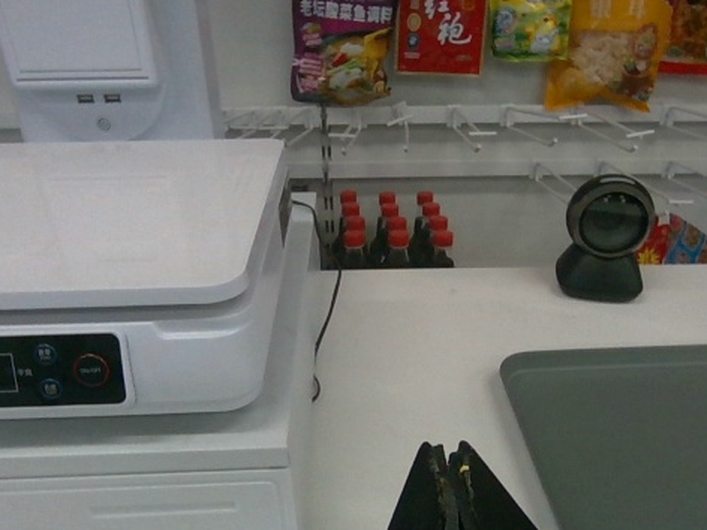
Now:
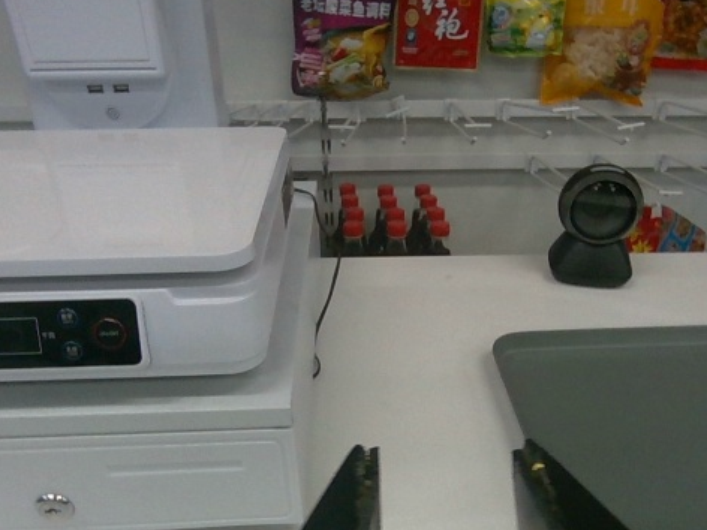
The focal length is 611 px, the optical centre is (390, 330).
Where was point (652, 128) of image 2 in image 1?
[660, 134]
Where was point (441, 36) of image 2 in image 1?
[443, 41]
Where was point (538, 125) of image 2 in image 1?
[543, 131]
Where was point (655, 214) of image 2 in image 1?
[662, 222]
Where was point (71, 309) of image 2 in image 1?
[49, 344]
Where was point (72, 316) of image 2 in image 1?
[50, 352]
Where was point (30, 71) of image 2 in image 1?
[17, 81]
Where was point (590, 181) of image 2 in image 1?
[600, 193]
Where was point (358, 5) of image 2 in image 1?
[359, 9]
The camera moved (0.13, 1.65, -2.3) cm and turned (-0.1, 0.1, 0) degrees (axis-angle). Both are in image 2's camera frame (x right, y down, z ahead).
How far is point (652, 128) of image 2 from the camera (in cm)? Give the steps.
Same point in image 1: (660, 134)
Lens distortion: small
Without the rotation = (660, 134) rotated by (0.1, -0.1, 0) degrees = (659, 133)
Shift in x = 659 - 652 = 7 px, too small to triangulate
Depth by eye ~ 114.4 cm
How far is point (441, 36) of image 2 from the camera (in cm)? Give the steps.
Same point in image 1: (443, 41)
Lens distortion: small
Without the rotation = (443, 41) rotated by (0.1, -0.1, 0) degrees = (442, 40)
Shift in y = 40 - 36 = 4 px, too small to triangulate
Depth by eye ~ 101.5 cm
